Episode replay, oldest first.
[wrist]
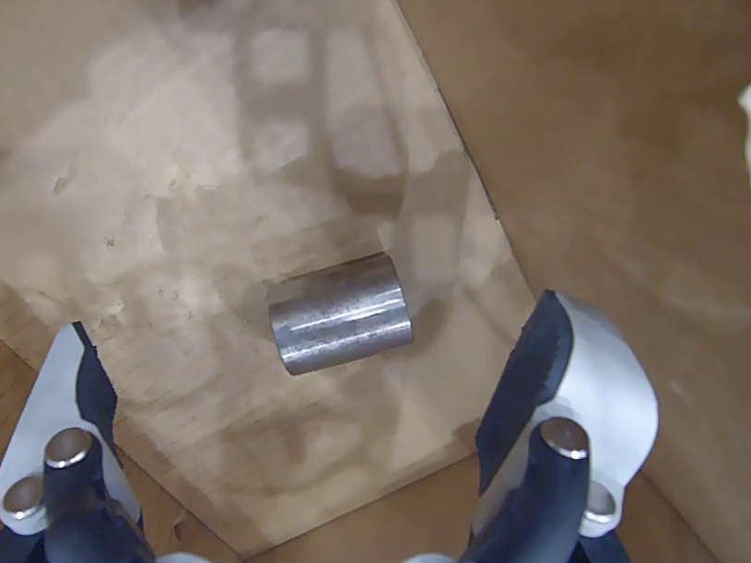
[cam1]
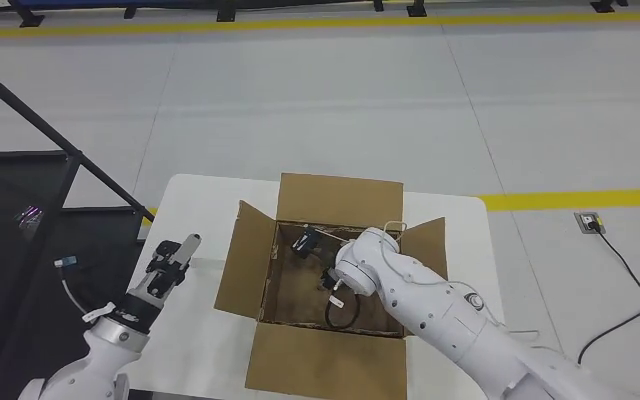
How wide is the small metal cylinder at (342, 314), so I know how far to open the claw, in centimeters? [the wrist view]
5.7cm.
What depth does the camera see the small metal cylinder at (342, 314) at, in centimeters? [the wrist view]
18.4cm.
